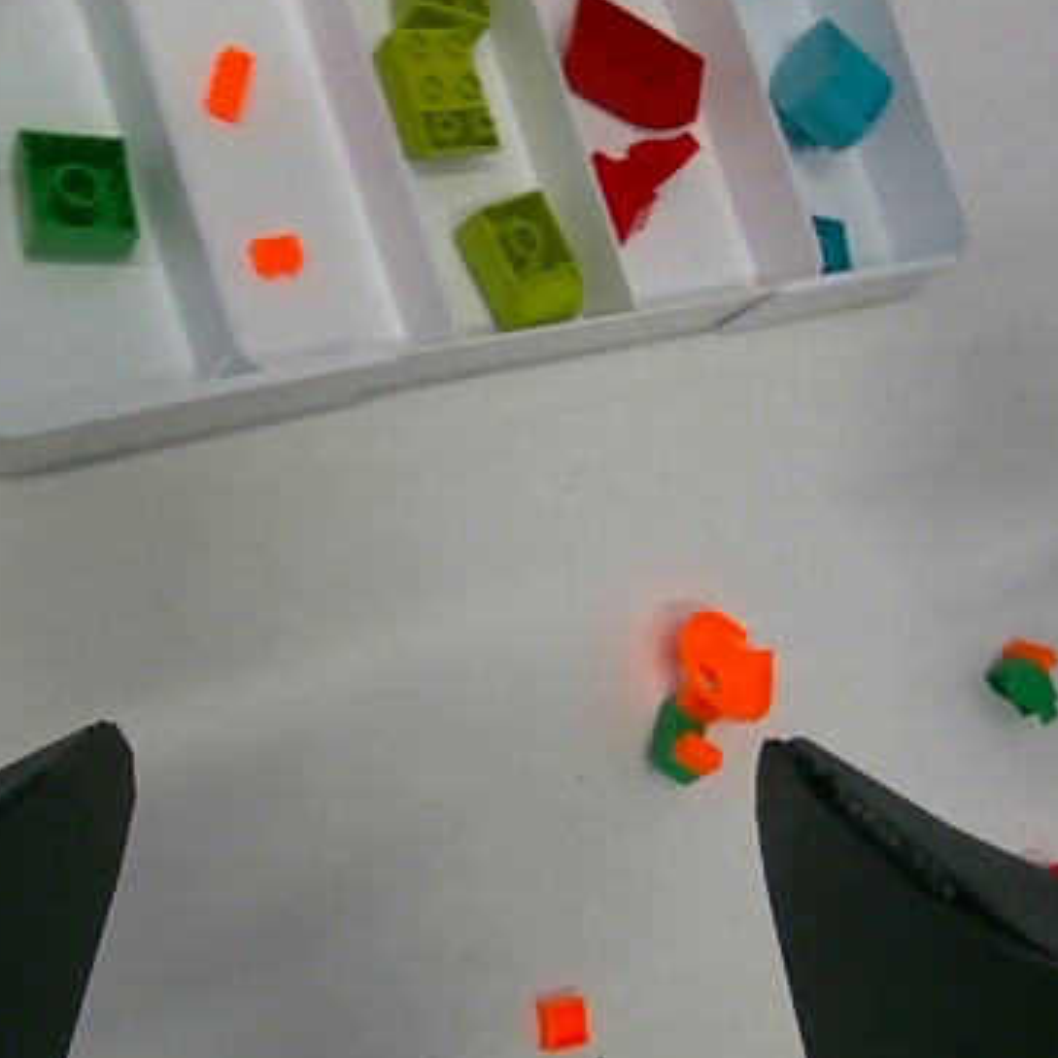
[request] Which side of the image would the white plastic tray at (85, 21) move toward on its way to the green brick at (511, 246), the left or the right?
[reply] right
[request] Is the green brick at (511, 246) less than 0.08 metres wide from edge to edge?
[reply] yes
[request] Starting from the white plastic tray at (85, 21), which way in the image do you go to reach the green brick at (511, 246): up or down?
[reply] down
